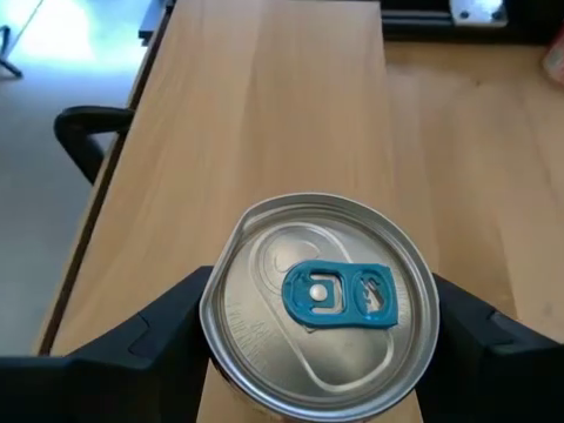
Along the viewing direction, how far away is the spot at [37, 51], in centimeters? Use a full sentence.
The depth of the spot at [37, 51] is 175.5 cm.
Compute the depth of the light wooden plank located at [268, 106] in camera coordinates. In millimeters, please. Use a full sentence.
In camera coordinates, the light wooden plank located at [268, 106] has a depth of 293 mm.
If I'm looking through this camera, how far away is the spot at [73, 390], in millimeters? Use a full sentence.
The depth of the spot at [73, 390] is 34 mm.
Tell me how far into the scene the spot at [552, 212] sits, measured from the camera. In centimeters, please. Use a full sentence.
The camera sees the spot at [552, 212] at a depth of 30.1 cm.
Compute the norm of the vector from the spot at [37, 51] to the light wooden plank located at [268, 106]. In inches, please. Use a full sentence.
Measured point to point, the spot at [37, 51] and the light wooden plank located at [268, 106] are 78.9 in apart.
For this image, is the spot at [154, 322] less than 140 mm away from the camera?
Yes.
